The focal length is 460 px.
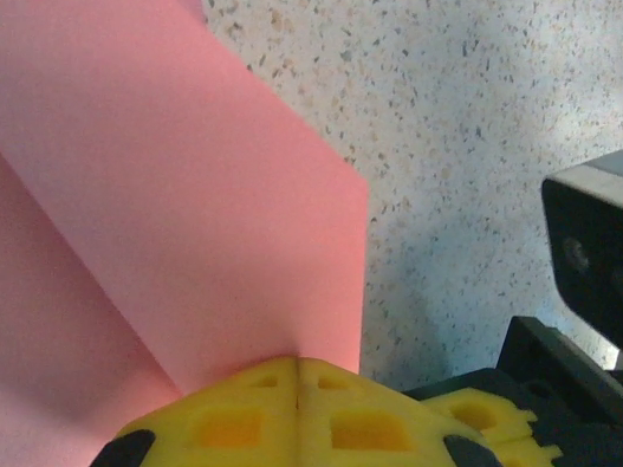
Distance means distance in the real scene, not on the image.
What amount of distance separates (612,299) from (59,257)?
0.407ft

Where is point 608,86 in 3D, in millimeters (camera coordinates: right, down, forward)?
(166, -82, 260)

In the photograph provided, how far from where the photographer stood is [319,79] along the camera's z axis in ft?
0.431

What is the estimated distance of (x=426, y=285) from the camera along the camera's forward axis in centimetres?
16.6

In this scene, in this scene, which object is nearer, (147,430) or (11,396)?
(147,430)

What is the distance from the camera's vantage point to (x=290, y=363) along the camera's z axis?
87 millimetres

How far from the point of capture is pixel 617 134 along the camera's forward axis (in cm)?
27.0

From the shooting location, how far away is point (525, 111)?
20.4 cm

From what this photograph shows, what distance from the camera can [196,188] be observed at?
3.29 inches

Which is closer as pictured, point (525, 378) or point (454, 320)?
point (525, 378)

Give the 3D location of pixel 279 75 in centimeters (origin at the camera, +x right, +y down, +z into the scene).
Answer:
(-0.9, -4.3, 12.3)

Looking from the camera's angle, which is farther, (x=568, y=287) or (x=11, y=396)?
(x=568, y=287)

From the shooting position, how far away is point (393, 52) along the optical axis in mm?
150

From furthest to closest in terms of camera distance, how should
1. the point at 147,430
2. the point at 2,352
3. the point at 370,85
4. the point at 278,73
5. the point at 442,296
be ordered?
the point at 442,296 > the point at 370,85 > the point at 278,73 > the point at 2,352 > the point at 147,430

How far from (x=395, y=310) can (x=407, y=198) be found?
1.49 inches

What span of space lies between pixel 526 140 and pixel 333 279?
14.7 cm

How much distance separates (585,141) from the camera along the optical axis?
0.244 metres

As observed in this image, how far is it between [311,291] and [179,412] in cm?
3.7

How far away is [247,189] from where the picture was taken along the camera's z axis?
88 mm

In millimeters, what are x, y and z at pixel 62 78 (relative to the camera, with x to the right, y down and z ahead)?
(-40, -25, 70)

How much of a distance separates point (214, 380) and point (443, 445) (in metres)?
0.047

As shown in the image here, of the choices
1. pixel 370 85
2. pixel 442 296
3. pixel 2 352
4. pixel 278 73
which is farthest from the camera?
pixel 442 296

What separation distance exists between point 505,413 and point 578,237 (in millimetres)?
50
